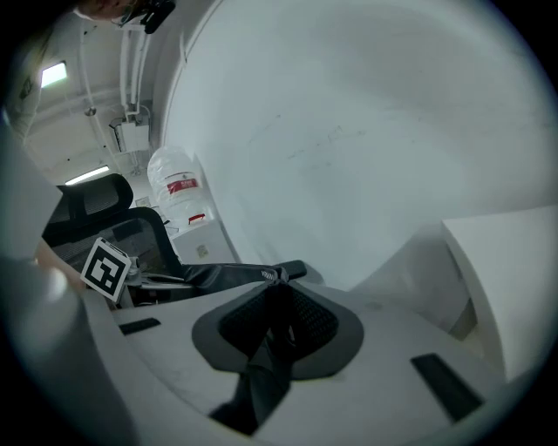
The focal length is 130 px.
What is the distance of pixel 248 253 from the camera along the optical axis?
682 mm

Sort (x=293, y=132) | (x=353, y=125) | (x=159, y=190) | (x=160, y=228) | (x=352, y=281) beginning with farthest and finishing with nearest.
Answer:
(x=159, y=190) → (x=160, y=228) → (x=352, y=281) → (x=293, y=132) → (x=353, y=125)

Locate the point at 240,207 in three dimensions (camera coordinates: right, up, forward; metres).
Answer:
(-0.180, 0.056, 0.572)

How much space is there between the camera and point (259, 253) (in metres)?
0.61

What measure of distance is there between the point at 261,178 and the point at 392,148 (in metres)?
0.36

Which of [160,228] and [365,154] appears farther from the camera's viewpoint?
[160,228]

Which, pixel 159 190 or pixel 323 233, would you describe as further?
pixel 159 190

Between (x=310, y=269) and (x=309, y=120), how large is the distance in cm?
43.5

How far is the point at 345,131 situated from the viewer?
0.732 ft

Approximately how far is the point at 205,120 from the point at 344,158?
0.72 m

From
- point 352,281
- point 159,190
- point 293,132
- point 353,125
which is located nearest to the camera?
point 353,125

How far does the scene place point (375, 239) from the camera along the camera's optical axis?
0.26m

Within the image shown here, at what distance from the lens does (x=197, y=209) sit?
71.1 centimetres

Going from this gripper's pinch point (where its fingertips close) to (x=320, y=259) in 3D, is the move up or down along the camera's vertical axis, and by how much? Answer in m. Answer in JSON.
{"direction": "down", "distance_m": 0.066}

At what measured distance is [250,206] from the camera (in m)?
0.52

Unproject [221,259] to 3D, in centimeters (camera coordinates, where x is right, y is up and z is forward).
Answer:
(-35.6, -23.3, 73.4)

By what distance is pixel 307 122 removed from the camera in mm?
263

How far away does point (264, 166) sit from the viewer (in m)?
0.40

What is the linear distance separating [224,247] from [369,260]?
2.451 feet

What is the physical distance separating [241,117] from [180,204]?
1.865 feet

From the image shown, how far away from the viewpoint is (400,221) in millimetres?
213

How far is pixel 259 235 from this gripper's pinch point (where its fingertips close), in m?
0.45

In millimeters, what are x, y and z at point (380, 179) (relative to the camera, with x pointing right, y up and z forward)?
(196, 81, 216)

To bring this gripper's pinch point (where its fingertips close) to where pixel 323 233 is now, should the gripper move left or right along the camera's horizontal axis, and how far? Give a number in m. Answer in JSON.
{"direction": "right", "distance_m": 0.123}

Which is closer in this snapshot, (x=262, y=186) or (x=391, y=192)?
(x=391, y=192)

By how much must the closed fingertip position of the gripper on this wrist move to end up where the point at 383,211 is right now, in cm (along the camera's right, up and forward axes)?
(21.9, 7.2, 12.5)

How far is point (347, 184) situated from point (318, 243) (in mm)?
184
